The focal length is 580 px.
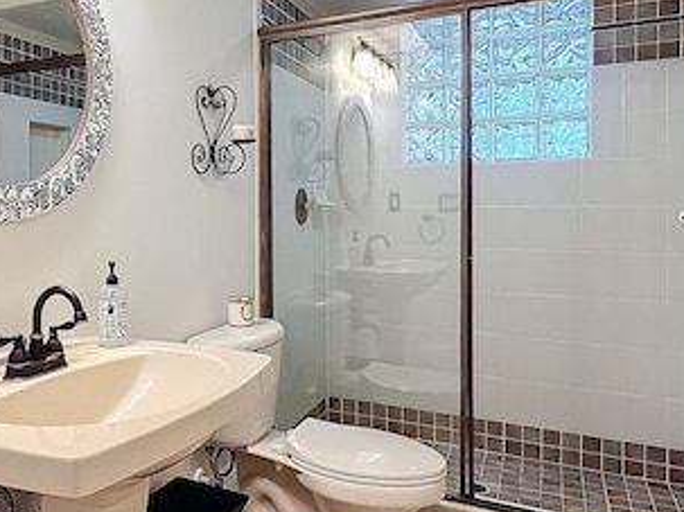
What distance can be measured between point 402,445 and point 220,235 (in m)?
0.95

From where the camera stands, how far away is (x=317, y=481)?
1782 mm

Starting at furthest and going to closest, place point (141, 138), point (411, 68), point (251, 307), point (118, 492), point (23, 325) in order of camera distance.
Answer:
point (411, 68) > point (251, 307) > point (141, 138) > point (23, 325) > point (118, 492)

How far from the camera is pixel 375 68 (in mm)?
2711

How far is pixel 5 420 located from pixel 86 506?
0.72 ft

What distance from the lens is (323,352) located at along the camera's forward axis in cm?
289

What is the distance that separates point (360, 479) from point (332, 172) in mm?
1517

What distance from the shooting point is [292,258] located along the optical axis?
2.63 metres

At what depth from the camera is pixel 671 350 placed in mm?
2705

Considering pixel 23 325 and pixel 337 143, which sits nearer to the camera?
pixel 23 325

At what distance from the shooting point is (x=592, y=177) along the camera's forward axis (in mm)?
2728

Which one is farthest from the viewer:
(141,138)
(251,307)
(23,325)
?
(251,307)

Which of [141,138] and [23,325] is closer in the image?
[23,325]

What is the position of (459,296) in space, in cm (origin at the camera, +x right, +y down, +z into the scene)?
(48, 16, 256)

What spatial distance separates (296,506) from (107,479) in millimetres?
1230

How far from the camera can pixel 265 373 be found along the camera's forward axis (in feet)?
4.21

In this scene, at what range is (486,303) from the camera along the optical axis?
289cm

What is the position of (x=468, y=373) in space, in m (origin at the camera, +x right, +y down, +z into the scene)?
(0.48, 0.45, 2.41)

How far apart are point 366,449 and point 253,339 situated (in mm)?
497

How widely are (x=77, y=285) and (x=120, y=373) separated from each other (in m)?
0.27

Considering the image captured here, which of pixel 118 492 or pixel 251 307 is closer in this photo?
pixel 118 492

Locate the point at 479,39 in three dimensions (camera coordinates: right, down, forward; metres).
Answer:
(0.58, -0.95, 2.56)

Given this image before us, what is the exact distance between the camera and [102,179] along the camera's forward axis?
1.51m
